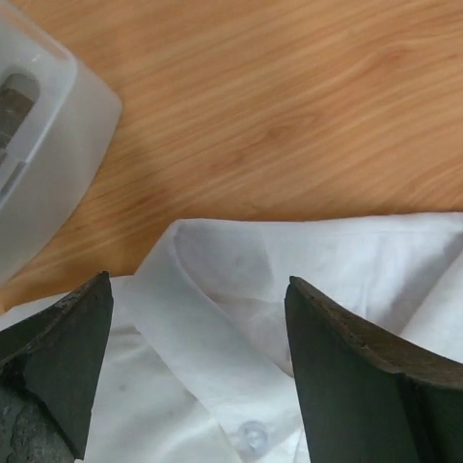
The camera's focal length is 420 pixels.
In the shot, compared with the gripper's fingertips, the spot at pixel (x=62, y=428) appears lower.
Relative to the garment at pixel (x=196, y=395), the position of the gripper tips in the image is higher.
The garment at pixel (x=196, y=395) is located 2.1 inches from the end effector's fingertips.
